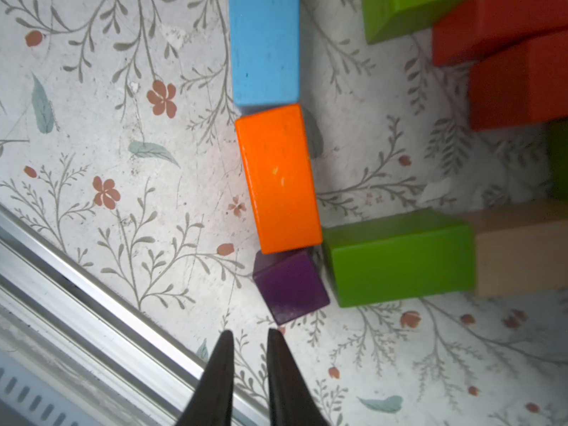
Question: Give the lateral move that would center the gripper on the orange block seen at (x=272, y=134). [inches] Format: JSON Count right as positive.
Answer: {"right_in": 0.3}

Question: What's the fingertip-to-target distance if the target is the blue block seen at (x=265, y=21) in inches? Format: JSON
Answer: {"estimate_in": 4.7}

Question: how much to nudge the hand left or right for the green block seen at (x=402, y=256)
[inches] Format: JSON Use signs: + is right.
Answer: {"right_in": 2.6}

Question: Say the depth of the orange block seen at (x=272, y=134). [inches] Format: JSON
Answer: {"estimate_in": 4.0}

Question: What is the vertical displacement of the orange block seen at (x=272, y=134) from the gripper axis in the tool frame in inches? Format: JSON Use signs: + is up.
Answer: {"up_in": 2.7}

